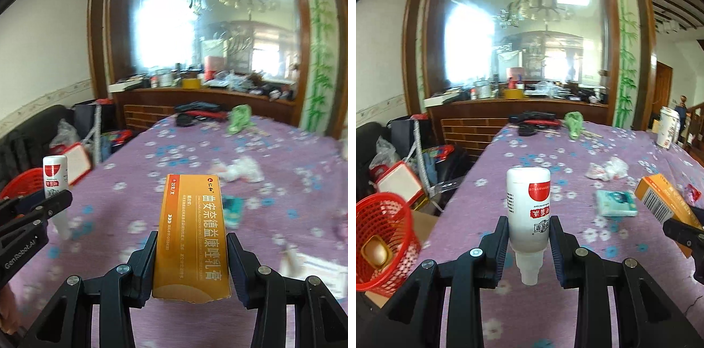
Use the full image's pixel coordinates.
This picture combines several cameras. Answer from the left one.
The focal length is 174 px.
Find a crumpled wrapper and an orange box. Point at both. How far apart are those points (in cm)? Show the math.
Crumpled wrapper: at (242, 168), depth ≈ 30.8 cm
Orange box: at (192, 239), depth ≈ 10.8 cm
Gap across the image ≈ 11.7 cm
Depth gap = 30.8 − 10.8 = 20.0 cm
Distance = √(gap across the image² + depth gap²) = √(11.7² + 20.0²) = 23.2 cm
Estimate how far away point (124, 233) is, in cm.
24.3
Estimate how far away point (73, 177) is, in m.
0.704
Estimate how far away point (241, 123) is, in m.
0.535
